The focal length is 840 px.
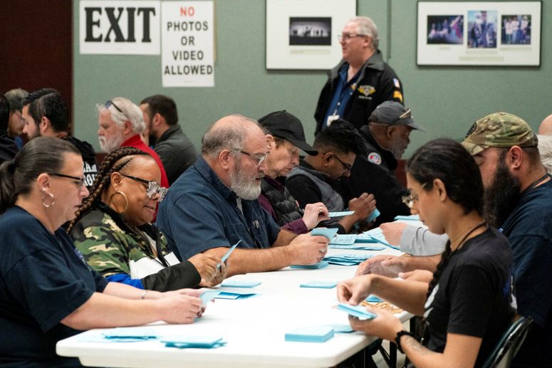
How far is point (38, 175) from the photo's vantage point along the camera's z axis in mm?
2802

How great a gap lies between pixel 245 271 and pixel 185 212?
15.2 inches

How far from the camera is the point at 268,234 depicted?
4.63 metres

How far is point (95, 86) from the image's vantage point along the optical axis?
28.5 ft

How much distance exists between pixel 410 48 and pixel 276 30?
133 centimetres

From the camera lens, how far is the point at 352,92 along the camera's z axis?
751 cm

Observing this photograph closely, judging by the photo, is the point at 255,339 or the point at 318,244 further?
the point at 318,244

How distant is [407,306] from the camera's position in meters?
2.89

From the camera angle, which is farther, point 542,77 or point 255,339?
point 542,77

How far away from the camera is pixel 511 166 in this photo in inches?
134

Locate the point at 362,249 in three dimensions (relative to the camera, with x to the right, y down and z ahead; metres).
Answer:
(0.48, 0.36, 4.65)

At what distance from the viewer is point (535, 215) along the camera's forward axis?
3.17 m

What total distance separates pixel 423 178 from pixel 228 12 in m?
6.25

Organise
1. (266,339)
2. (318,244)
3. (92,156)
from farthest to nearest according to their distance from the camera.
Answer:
(92,156) → (318,244) → (266,339)

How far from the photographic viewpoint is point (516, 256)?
3.12 m

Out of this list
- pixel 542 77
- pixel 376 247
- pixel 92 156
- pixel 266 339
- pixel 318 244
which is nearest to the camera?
pixel 266 339

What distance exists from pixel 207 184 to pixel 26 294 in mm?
1555

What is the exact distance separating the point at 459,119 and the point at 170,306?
6043 millimetres

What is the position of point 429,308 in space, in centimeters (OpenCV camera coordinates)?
(47, 38, 260)

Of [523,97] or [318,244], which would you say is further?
[523,97]

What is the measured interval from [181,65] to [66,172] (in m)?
5.88

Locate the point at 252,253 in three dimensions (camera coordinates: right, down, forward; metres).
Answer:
(-0.11, 0.32, 3.83)

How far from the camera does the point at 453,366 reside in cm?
236
